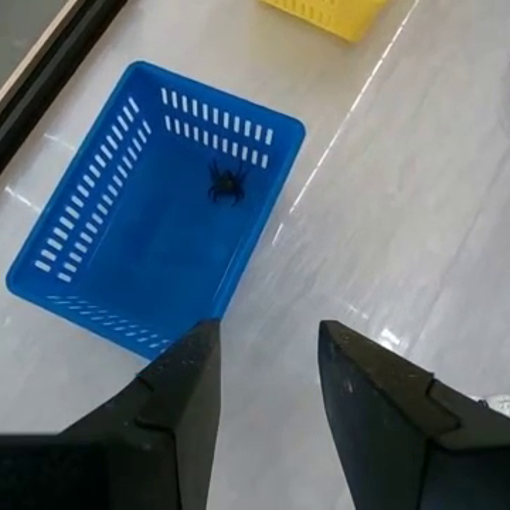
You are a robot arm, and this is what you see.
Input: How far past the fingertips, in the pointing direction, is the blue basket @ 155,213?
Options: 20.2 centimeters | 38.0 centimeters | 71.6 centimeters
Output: 20.2 centimeters
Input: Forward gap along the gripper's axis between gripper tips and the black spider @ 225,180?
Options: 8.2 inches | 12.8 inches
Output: 8.2 inches
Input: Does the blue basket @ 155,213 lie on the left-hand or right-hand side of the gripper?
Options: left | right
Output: left
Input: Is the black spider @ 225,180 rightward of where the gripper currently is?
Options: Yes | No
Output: No
